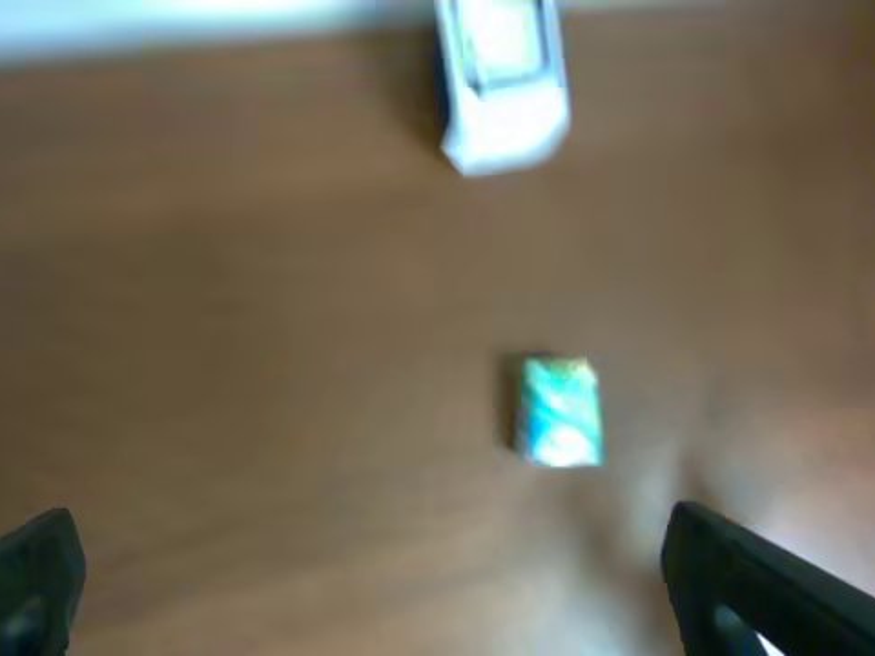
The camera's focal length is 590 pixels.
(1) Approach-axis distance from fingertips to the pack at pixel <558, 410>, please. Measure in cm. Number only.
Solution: 30.8
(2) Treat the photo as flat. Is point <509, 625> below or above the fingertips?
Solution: below
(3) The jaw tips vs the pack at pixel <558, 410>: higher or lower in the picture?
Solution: lower
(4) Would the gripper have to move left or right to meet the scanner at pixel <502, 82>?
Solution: right
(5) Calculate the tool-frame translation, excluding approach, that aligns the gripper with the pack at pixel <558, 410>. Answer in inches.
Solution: right: 5.4 and down: 7.2
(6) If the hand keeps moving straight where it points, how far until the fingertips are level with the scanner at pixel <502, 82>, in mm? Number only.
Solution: 407
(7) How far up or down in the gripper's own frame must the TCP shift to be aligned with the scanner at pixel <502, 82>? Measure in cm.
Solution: up: 4.3
